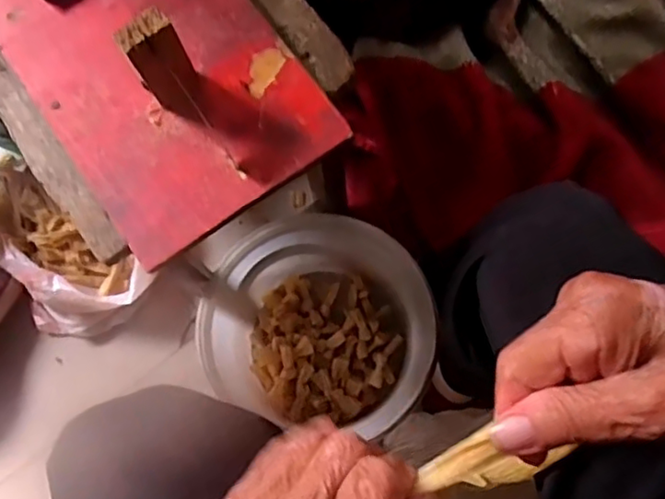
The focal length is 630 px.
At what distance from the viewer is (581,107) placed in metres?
0.714

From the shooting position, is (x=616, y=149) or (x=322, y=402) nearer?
(x=616, y=149)

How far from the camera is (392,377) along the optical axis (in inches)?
31.27

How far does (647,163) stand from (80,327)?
2.377ft

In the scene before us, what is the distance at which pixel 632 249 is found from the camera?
13.99 inches

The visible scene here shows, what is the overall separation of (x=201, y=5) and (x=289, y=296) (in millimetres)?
437

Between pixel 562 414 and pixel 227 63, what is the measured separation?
0.333m

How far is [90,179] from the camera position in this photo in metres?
0.433

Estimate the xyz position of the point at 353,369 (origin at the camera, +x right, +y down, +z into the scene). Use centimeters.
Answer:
(2.6, 15.3, 80.4)

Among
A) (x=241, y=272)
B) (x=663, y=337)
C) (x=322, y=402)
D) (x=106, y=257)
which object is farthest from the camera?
(x=322, y=402)

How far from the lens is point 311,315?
82.9cm

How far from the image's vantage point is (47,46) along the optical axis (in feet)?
1.501

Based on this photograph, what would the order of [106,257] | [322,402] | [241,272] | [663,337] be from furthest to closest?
[322,402], [241,272], [106,257], [663,337]

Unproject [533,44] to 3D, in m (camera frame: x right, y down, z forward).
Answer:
(0.257, -0.262, 0.807)

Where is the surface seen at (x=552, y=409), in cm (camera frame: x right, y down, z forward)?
(7.9, 5.7, 22.7)

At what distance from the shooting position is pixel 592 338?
217 millimetres

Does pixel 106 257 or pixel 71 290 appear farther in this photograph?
pixel 71 290

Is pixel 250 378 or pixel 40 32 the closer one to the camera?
pixel 40 32

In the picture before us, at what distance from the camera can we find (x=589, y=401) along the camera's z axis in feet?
0.727

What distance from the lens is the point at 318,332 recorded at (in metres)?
0.810

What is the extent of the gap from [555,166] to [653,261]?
1.216 ft

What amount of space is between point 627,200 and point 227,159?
18.94 inches

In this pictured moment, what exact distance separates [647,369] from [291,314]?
0.626 metres
